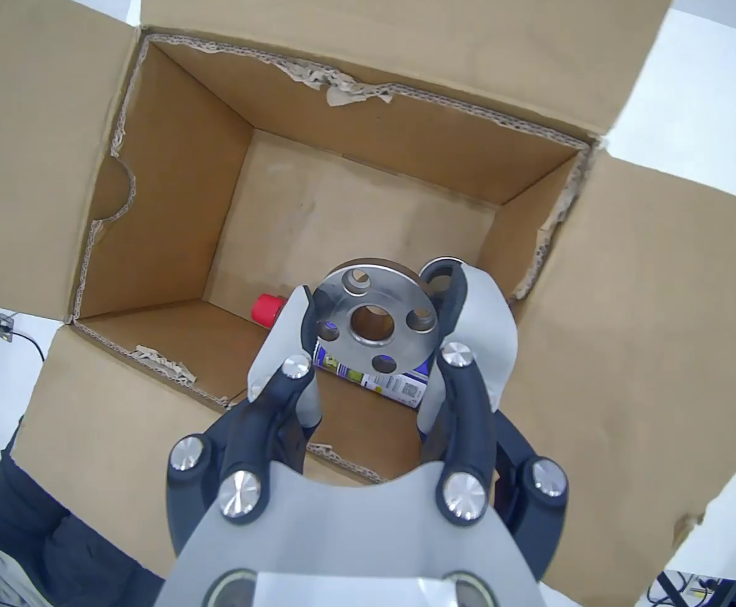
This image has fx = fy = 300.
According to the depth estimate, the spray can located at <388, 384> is 28.1 cm from the camera.
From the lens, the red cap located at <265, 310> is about 30.3 cm away.
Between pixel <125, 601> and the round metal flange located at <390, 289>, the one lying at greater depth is pixel <125, 601>.
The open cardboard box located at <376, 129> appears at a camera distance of 21.9 cm.
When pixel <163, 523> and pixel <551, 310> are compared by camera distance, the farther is pixel <163, 523>.
